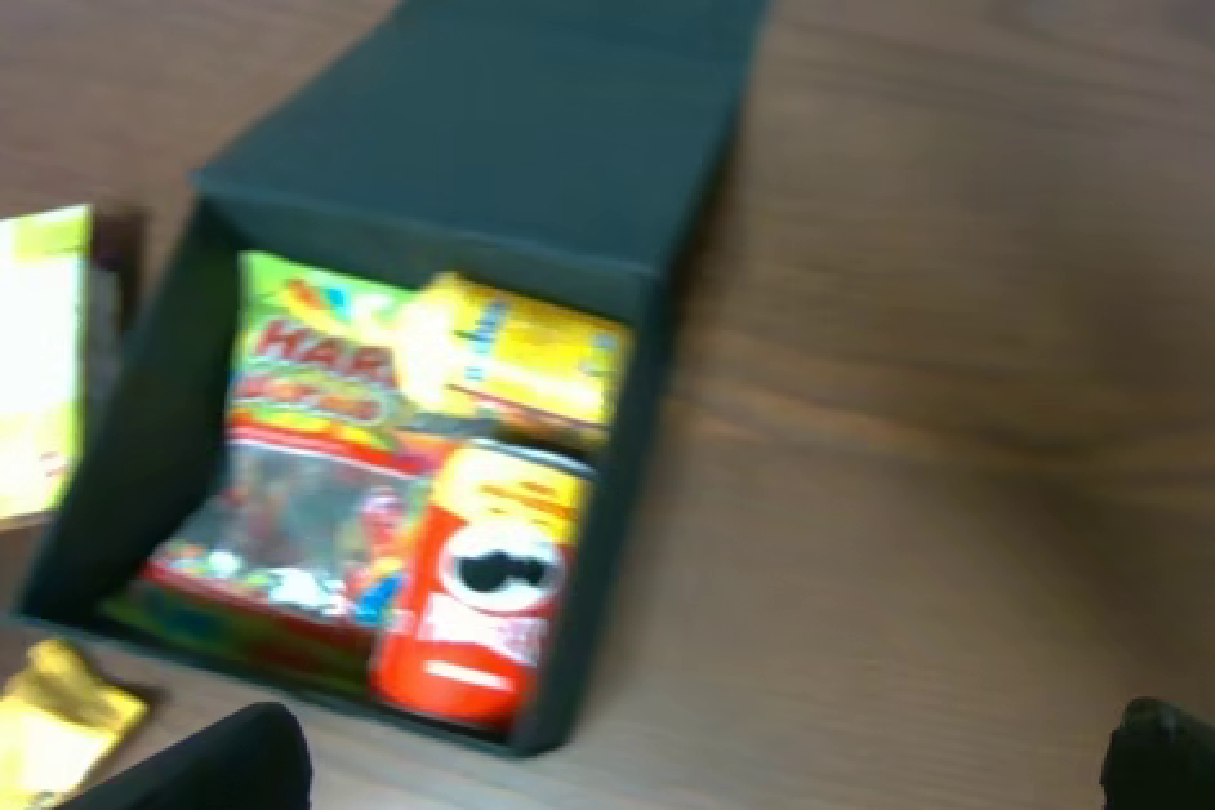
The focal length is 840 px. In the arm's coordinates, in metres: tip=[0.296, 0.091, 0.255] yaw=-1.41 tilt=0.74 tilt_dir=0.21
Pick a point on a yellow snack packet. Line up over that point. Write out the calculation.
Yellow snack packet: pixel (11, 764)
Spot straight below the gripper: (728, 743)
Gap right in the picture: about -0.289 m
Gap up in the picture: about -0.010 m
Picture right, in the arm's axes = (cos(yaw), sin(yaw)) = (cos(-1.41), sin(-1.41)) = (0.160, -0.987)
Picture up, in the arm's axes = (-sin(yaw), cos(yaw)) = (0.987, 0.160)
Move = gap right * picture right + gap up * picture up = -0.289 * (0.160, -0.987) + (-0.010) * (0.987, 0.160) = (-0.056, 0.284) m
New position = tip + move = (0.296, 0.091) + (-0.056, 0.284) = (0.240, 0.375) m
Length of the move = sqrt((-0.056)^2 + 0.284^2) = 0.289 m
Already lined up (within 0.02 m)? 0.289 >= 0.02, so no
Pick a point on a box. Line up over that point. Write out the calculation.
Box: pixel (499, 150)
Spot straight below the gripper: (728, 743)
Gap right in the picture: about -0.103 m
Gap up in the picture: about 0.258 m
Picture right, in the arm's axes = (cos(yaw), sin(yaw)) = (cos(-1.41), sin(-1.41)) = (0.160, -0.987)
Picture up, in the arm's axes = (-sin(yaw), cos(yaw)) = (0.987, 0.160)
Move = gap right * picture right + gap up * picture up = -0.103 * (0.160, -0.987) + 0.258 * (0.987, 0.160) = (0.238, 0.143) m
New position = tip + move = (0.296, 0.091) + (0.238, 0.143) = (0.534, 0.234) m
Length of the move = sqrt(0.238^2 + 0.143^2) = 0.278 m
Already lined up (within 0.02 m)? 0.278 >= 0.02, so no
